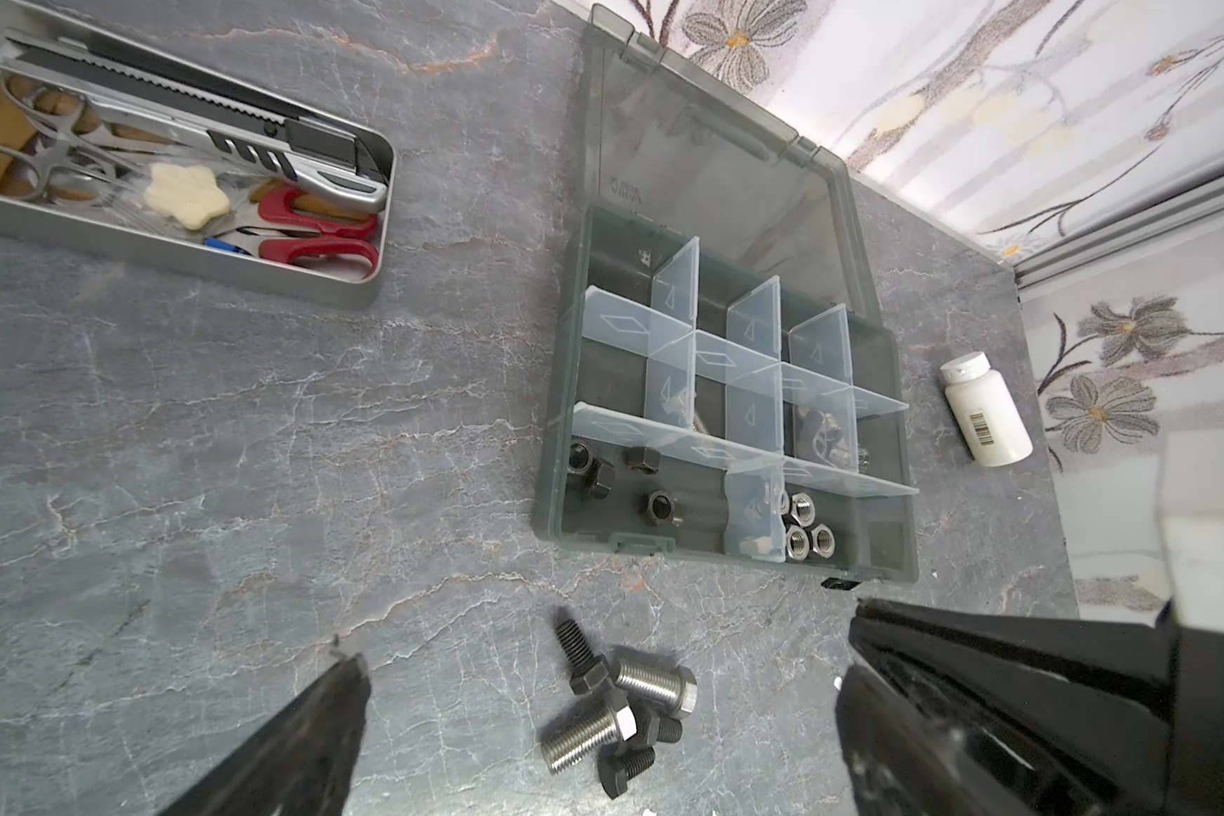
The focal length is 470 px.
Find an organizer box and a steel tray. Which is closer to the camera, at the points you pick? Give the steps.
Organizer box: pixel (551, 436), depth ≈ 26.5 cm
Steel tray: pixel (129, 246), depth ≈ 20.3 cm
Comparison: 20.3 < 26.5
Closer to the camera: steel tray
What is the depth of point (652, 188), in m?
0.37
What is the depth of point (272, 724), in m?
0.07
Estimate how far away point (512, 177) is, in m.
0.32
